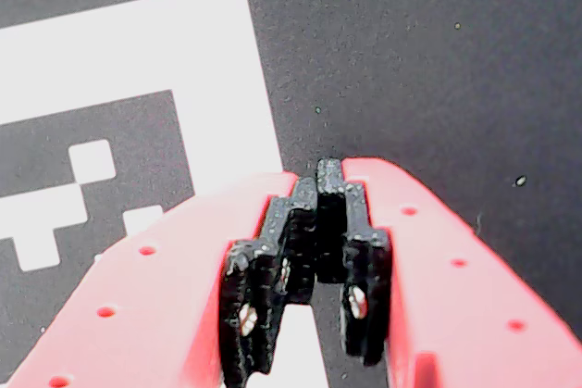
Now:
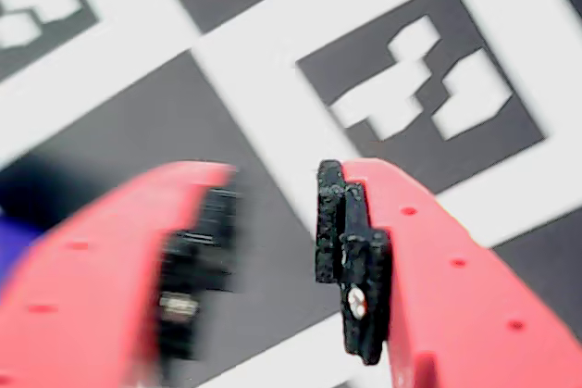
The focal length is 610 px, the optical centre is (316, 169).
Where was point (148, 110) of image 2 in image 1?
out of view
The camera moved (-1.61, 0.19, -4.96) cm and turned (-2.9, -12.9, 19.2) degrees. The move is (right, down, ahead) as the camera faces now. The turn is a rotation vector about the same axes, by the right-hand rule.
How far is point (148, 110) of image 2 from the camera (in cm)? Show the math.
Same point in image 1: out of view, so can't triangulate
Depth ≈ 21.9 cm
